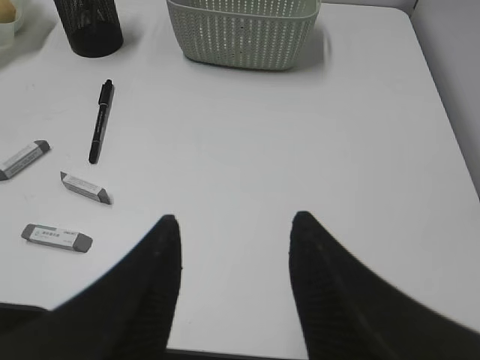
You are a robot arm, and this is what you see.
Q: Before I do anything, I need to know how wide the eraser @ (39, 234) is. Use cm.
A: Approximately 1.7 cm.
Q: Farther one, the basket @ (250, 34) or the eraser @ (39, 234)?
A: The basket.
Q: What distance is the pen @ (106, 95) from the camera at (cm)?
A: Approximately 47.1 cm.
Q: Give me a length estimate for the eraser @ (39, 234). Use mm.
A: Approximately 64 mm.
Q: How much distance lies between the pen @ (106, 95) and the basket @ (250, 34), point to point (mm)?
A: Approximately 200 mm.
